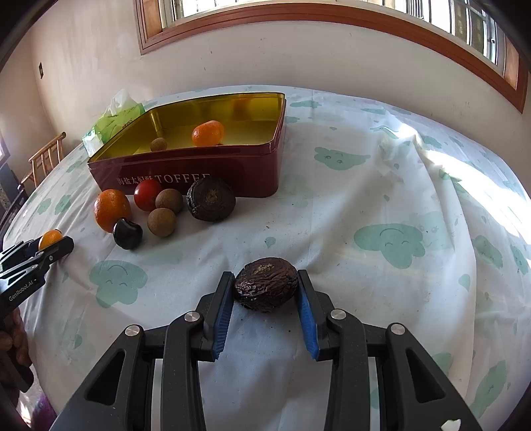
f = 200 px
Prompt: Is the small dark round fruit at (268, 281) to the right of the small brown fruit at (161, 219) or to the left of it, in the image?
Response: right

Prompt: Is the small dark round fruit at (268, 281) too wide for the fingers, given they open to 70 mm?
Response: no

Prompt: Along the horizontal axis of the image, is the mandarin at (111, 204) left or right of the small dark round fruit at (268, 281)?
Response: left

Prompt: In the wrist camera image, which vertical direction is the mandarin from the small dark round fruit at (268, 281)? Reply with down or up.
Response: up

